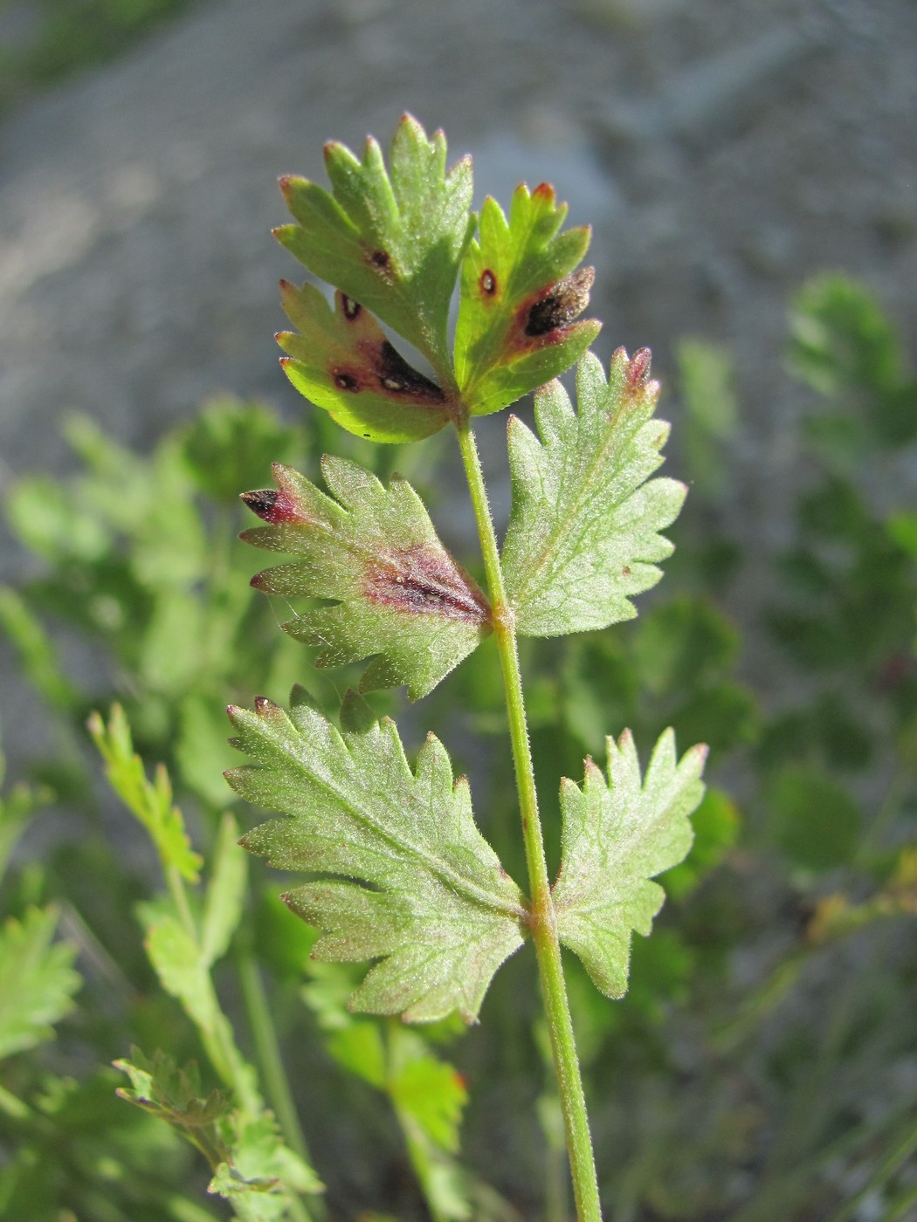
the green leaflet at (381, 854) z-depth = 7.7 cm
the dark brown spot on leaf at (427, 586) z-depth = 7.8 cm
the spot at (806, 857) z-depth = 11.7 cm
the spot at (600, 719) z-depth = 10.6 cm
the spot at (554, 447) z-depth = 8.0 cm
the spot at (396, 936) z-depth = 7.6 cm
